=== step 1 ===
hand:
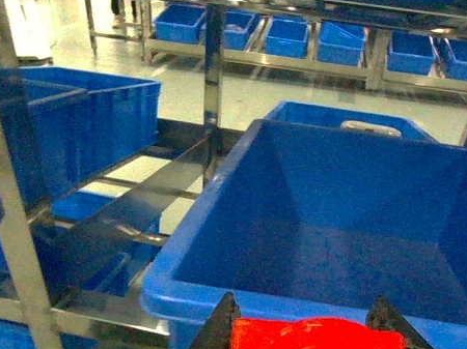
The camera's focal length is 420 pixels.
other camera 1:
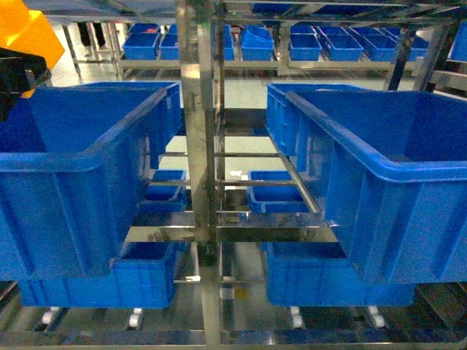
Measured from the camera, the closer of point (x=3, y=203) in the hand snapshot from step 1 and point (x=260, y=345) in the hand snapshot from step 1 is point (x=260, y=345) in the hand snapshot from step 1.
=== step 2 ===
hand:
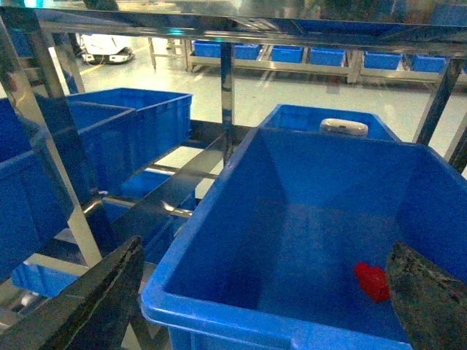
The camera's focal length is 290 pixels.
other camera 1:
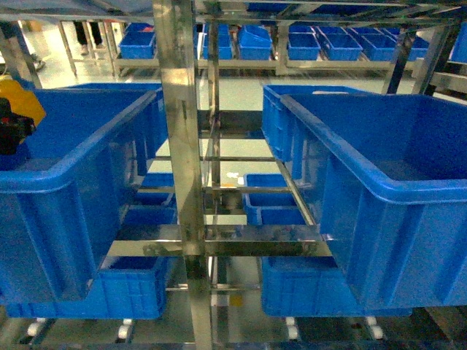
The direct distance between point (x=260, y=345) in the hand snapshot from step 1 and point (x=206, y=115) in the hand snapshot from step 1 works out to 106 centimetres.
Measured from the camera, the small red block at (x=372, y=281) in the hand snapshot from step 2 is 42 centimetres away.
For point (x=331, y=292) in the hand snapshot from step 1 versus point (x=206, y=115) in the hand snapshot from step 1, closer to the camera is point (x=331, y=292) in the hand snapshot from step 1.
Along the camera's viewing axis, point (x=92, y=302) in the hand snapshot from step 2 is 7 centimetres out.
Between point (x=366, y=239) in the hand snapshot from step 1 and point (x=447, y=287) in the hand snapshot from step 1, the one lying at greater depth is point (x=366, y=239) in the hand snapshot from step 1.
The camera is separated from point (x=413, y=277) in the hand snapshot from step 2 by 8 centimetres.
